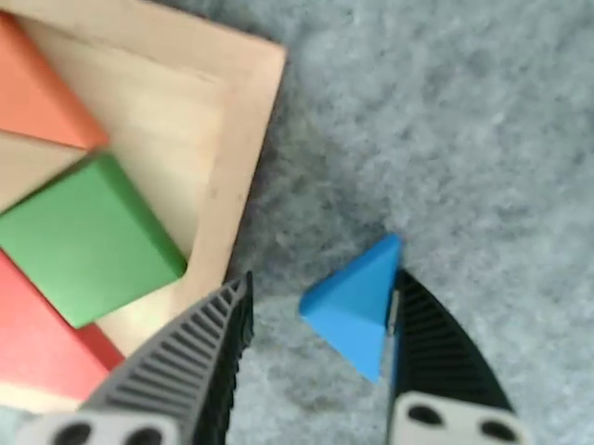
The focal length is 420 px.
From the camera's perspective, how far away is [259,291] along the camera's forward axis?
11.9 centimetres

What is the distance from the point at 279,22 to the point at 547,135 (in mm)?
68

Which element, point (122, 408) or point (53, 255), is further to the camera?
point (53, 255)

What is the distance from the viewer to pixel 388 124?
99 millimetres

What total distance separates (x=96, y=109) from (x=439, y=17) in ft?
0.250

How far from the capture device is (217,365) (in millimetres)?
87

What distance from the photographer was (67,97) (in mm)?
90

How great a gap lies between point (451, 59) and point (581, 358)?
105mm

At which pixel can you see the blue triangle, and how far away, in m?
(353, 301), 0.111 m

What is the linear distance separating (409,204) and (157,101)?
0.215 ft

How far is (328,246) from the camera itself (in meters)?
0.113

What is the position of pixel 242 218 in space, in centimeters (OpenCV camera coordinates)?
(-1.2, 0.0, 10.9)

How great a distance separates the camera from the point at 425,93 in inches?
3.78

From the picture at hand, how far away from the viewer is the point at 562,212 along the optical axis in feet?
0.359

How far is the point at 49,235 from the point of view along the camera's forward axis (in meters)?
0.101

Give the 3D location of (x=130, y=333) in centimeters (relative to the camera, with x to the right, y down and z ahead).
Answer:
(-4.5, 3.4, 12.3)

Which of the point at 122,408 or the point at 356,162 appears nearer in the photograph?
the point at 122,408
